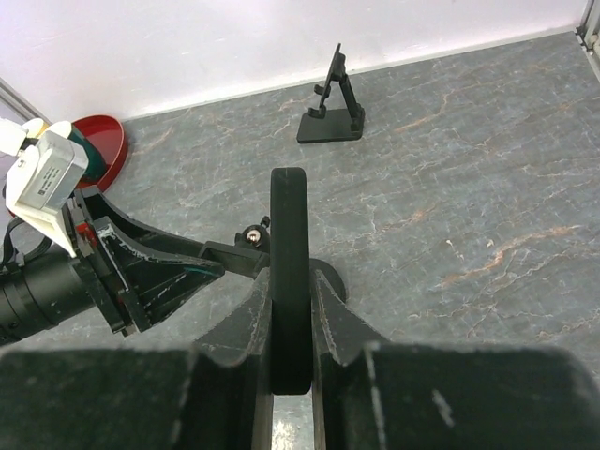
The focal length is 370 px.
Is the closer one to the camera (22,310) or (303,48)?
(22,310)

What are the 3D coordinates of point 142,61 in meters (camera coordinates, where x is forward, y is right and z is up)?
(0.761, -0.327, 0.344)

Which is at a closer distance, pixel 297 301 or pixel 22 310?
pixel 297 301

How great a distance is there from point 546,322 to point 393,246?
0.619ft

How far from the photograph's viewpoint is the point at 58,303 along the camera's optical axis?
0.26 meters

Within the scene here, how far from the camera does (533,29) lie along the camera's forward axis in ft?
2.04

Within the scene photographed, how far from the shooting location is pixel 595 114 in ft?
1.65

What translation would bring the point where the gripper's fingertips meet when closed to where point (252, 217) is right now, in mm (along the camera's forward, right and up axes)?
(442, -72, 35)

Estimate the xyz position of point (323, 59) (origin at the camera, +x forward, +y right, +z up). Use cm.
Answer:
(71.7, 5.0, 32.6)

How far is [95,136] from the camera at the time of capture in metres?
0.87

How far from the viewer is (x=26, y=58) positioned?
78.4 cm

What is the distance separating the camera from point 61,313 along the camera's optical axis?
10.35 inches

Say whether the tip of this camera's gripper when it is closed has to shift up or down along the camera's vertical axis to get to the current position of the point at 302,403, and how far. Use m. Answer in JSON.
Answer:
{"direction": "down", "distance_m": 0.185}

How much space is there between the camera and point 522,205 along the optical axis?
467mm

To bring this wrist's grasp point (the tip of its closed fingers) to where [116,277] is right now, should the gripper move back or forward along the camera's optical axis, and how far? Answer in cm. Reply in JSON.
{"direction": "forward", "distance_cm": 11.2}

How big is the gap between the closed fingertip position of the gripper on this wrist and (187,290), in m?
0.20

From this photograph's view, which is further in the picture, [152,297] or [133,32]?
[133,32]

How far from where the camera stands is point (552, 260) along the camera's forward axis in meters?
0.42

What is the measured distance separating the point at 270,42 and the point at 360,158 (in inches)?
12.13

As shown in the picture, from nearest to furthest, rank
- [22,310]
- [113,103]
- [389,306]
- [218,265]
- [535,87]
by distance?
[22,310] → [218,265] → [389,306] → [535,87] → [113,103]

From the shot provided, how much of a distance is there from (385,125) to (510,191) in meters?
0.22

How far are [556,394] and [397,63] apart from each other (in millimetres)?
746

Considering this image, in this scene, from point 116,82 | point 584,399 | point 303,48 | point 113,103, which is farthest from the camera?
point 113,103

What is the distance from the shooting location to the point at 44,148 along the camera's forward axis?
0.22 m

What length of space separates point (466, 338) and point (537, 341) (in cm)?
7.0

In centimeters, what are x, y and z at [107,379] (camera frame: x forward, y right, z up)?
(3.2, -1.7, -1.4)

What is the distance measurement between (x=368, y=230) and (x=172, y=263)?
0.30 meters
